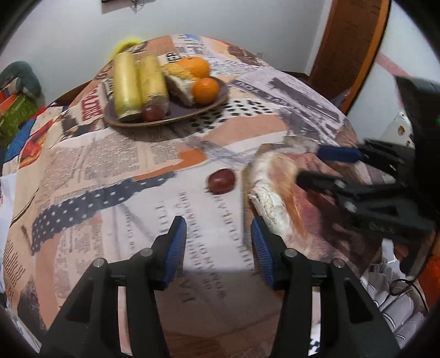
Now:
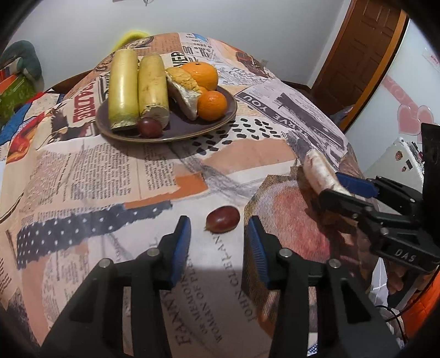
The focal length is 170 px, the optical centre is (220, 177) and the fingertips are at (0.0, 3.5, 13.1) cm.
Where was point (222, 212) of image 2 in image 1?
[221, 173]
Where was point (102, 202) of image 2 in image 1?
[114, 179]
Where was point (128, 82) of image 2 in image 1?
[130, 78]
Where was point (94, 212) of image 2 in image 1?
[106, 187]
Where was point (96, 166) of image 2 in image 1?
[107, 151]
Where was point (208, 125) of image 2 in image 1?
[203, 107]
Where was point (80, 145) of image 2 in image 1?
[91, 138]
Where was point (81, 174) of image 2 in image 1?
[94, 159]
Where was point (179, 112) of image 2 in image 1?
[178, 101]
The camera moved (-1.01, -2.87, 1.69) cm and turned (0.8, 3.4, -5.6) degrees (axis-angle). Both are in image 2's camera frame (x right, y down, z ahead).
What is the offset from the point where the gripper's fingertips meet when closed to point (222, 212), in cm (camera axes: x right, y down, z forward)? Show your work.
Same point in image 1: (221, 173)
Lens distortion: small
With the camera's turn undone = (221, 173) rotated by (-0.8, -3.4, 5.6) degrees = (211, 175)
Parallax in y = 175 - 212 = -37 px
Pixels from centre = 175 - 177 = -2 px
Depth = (focal length × move down - pixels from centre × move ahead) / parallax = (170 × (-2.87) - (-2) × 1.69) / (-37) = (-487.9 - (-3.38)) / (-37) = -484.52 / (-37) = 13.1 cm
Right of the camera = (x - centre x) × depth / focal length = (222 - 220) × 13.1 / 170 = 0.2 cm
Down from the camera = (y - centre y) × depth / focal length = (212 - 177) × 13.1 / 170 = 2.7 cm
From the fingertips = (right, down, depth) - fingertips = (0.2, 2.7, 13.1) - (0.0, 3.5, 13.1) = (0.2, -0.8, 0.0) cm
If I closed now, would that point be between the fingertips? yes
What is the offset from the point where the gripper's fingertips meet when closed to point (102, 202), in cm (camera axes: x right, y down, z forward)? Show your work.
Same point in image 1: (114, 179)
Lens distortion: too large to triangulate
Depth by eye ≈ 12.0 cm
Right of the camera ≈ -10.2 cm
Down from the camera ≈ 2.1 cm
From the fingertips = (right, down, depth) - fingertips = (-10.2, 2.1, 12.0) - (0.0, 3.5, 13.1) = (-10.2, -1.4, -1.1) cm
If I closed now, would that point be between the fingertips? no
